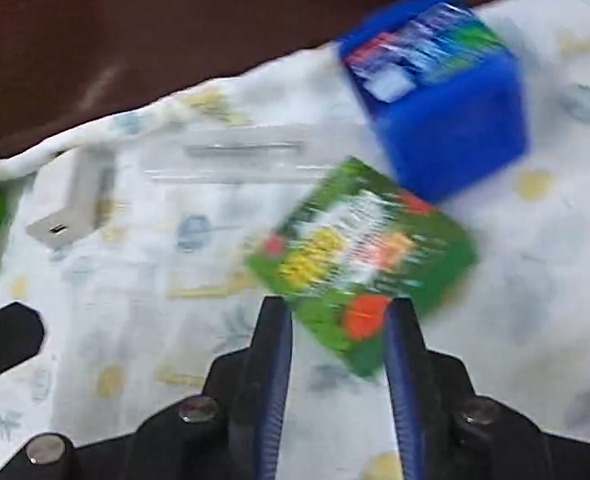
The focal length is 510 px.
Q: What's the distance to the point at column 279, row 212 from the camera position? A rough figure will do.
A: 8 inches.
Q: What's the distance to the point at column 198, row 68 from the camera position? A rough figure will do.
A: 9 inches.
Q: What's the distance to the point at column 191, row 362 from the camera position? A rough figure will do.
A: 8 inches.
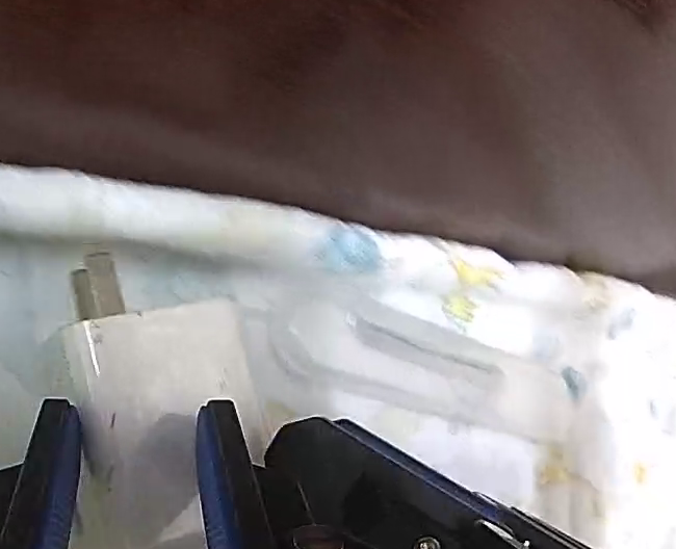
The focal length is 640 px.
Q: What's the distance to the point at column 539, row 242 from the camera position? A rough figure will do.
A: 10 inches.
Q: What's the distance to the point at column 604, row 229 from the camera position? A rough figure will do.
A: 10 inches.
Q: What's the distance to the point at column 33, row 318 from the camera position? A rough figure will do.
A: 5 inches.
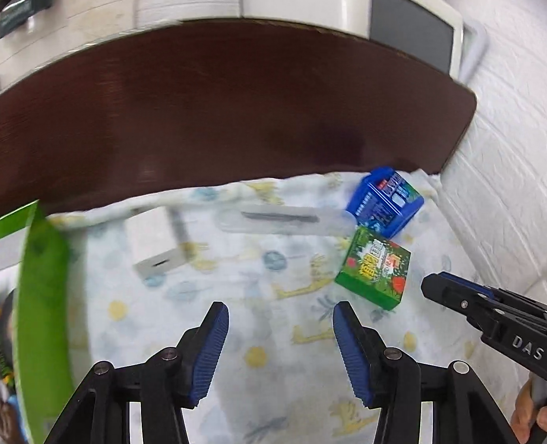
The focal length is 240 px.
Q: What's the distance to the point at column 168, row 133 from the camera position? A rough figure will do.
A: 6 inches.
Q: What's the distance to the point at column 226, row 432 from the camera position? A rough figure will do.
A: 5 inches.
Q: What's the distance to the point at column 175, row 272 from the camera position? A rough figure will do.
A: 7 inches.
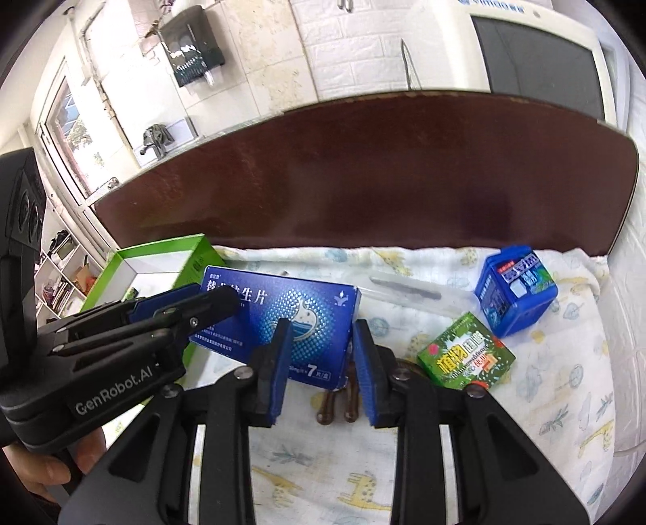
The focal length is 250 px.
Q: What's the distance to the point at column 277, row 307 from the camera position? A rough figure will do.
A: 5 inches.
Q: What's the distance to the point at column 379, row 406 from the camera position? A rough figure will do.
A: 3 inches.
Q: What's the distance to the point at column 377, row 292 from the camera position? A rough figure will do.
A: 9 inches.
